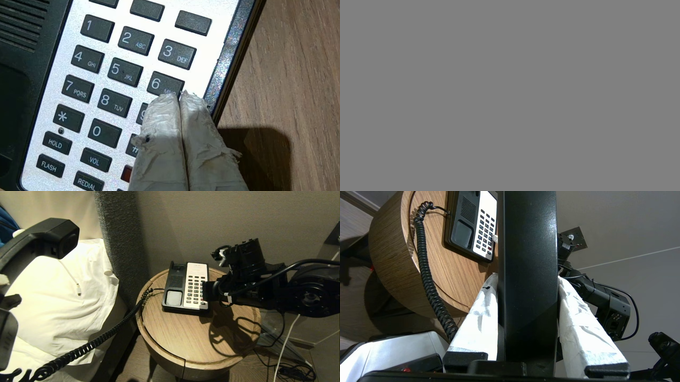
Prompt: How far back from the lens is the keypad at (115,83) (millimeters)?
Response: The camera is 128 mm from the keypad at (115,83).

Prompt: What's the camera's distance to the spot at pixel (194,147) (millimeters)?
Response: Looks like 86 mm.

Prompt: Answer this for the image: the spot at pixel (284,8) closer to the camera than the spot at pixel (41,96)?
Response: No.

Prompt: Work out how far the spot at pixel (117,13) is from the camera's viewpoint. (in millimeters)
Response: Maybe 129 mm.

